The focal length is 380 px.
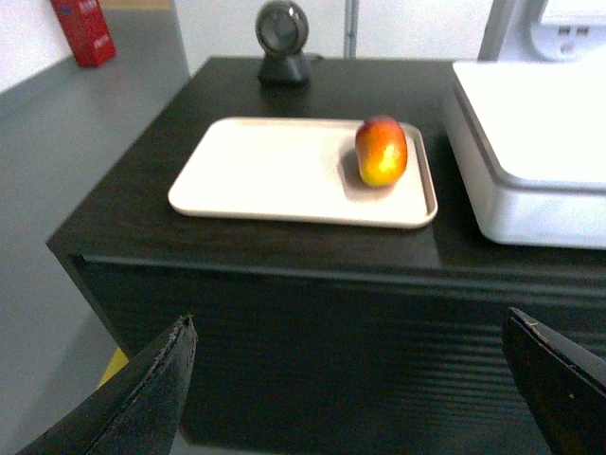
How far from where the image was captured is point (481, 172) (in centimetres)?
37.9

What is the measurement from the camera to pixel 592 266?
0.363 metres

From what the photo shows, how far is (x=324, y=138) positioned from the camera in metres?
0.550

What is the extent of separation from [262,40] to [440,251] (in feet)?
1.697

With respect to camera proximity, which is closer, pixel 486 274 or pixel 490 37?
pixel 486 274

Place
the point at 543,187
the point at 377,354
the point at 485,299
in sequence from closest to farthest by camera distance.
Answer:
the point at 543,187 → the point at 485,299 → the point at 377,354

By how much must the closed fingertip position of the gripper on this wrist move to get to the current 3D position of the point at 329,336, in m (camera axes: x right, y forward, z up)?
(0.010, 0.342, -0.095)

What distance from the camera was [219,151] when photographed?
21.00 inches

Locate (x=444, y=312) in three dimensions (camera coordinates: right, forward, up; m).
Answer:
(0.138, 0.398, -0.080)

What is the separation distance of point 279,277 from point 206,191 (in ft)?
0.499

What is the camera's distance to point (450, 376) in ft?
1.557

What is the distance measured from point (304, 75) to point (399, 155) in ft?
1.175

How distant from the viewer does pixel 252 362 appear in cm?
49.9

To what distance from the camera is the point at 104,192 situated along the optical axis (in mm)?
472

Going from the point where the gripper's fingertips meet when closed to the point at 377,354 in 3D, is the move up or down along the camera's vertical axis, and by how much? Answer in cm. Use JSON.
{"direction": "down", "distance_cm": 11.8}

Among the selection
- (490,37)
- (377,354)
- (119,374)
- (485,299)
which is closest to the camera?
(119,374)

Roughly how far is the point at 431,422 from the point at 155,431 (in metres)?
0.568

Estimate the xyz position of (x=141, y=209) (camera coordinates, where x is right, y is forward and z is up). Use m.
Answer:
(-0.201, 0.447, 0.031)

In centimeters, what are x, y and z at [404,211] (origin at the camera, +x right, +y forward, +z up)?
(10.3, 42.7, 2.7)

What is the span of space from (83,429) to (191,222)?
1.253 feet

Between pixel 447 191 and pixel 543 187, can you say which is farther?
pixel 447 191

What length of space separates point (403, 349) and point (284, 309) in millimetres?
148

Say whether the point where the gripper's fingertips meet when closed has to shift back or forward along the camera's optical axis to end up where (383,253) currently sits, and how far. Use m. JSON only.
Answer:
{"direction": "forward", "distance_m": 0.287}

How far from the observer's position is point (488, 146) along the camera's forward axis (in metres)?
0.368

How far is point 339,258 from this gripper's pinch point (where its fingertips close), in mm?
285

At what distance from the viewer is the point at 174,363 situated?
0.088 meters

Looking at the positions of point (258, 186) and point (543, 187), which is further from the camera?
point (258, 186)
